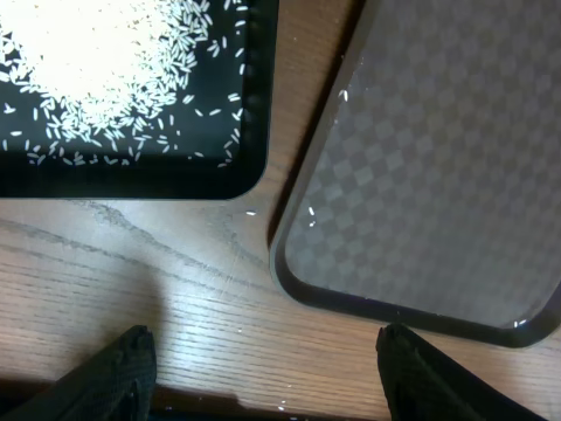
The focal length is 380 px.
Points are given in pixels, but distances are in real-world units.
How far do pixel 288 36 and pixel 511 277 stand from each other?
0.281 metres

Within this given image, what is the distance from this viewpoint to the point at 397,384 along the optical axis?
0.282ft

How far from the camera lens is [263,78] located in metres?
0.222

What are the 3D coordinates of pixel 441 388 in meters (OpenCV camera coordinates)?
(0.027, 0.030, 0.066)

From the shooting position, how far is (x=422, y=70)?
25.9 centimetres

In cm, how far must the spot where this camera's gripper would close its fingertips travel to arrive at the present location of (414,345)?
3.7

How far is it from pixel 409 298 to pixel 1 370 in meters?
0.316

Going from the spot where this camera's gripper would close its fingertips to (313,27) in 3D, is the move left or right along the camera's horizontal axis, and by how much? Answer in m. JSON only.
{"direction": "right", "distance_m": 0.026}

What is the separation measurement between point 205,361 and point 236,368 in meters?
0.027

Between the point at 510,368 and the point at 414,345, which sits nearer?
the point at 414,345

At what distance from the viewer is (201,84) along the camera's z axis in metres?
0.227

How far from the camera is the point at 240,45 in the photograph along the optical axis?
0.225 m

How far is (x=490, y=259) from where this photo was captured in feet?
1.078

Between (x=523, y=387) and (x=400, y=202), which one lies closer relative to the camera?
(x=400, y=202)

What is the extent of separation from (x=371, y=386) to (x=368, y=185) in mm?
195

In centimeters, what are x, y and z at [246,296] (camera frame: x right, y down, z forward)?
(-2.6, 6.5, 28.7)

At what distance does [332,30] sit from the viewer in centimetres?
23.8

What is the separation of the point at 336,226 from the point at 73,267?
0.608ft

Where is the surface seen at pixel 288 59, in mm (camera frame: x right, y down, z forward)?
(4, -95, 238)

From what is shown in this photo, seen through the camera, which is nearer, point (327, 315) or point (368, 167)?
point (368, 167)

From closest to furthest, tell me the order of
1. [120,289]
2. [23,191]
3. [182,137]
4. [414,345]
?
[414,345]
[23,191]
[182,137]
[120,289]

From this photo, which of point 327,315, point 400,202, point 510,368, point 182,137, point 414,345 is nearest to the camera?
point 414,345

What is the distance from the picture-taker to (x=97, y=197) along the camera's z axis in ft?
0.678

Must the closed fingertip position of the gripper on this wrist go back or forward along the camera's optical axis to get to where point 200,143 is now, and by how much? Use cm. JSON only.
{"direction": "forward", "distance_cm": 14.4}

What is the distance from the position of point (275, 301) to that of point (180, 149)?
0.449 ft

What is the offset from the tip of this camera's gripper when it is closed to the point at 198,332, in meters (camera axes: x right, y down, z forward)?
(-0.058, 0.060, 0.193)

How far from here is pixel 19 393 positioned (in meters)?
0.269
